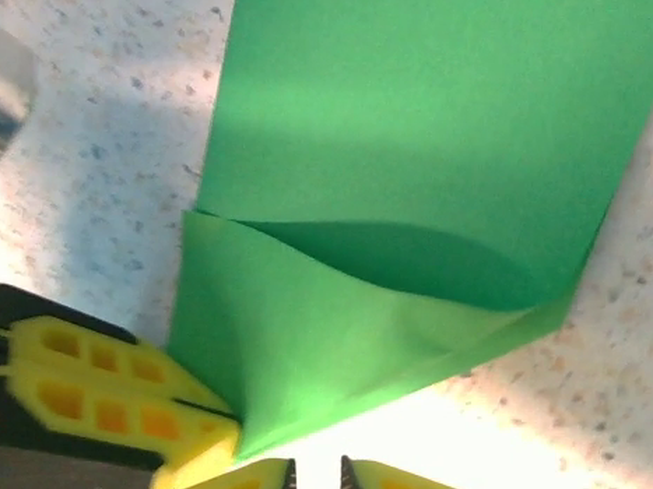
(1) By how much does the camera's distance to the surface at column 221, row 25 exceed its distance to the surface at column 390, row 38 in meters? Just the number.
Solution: 0.022
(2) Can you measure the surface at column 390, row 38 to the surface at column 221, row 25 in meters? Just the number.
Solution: 0.049
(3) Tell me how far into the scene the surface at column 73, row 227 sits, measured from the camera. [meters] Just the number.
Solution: 0.179
